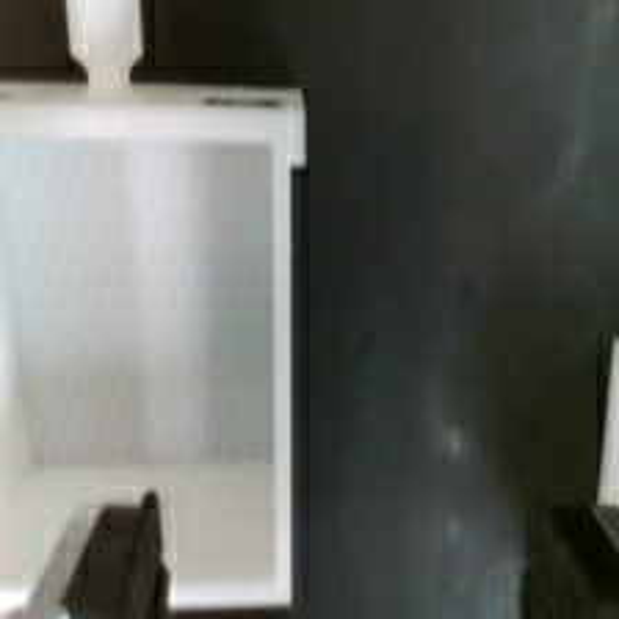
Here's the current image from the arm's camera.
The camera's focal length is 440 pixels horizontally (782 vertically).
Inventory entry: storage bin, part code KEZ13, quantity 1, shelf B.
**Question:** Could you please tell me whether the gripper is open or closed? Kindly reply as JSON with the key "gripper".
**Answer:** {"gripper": "open"}

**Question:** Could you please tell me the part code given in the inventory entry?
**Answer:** The part code is KEZ13.

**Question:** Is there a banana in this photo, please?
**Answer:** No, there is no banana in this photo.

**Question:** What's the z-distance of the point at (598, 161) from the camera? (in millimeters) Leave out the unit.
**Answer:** 161

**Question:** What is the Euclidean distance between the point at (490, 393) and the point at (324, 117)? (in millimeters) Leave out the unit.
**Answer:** 90

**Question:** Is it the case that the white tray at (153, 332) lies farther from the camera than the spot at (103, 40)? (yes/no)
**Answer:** yes

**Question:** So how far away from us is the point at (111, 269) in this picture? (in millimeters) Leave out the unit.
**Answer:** 158

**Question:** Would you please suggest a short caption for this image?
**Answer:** White container on a dark surface

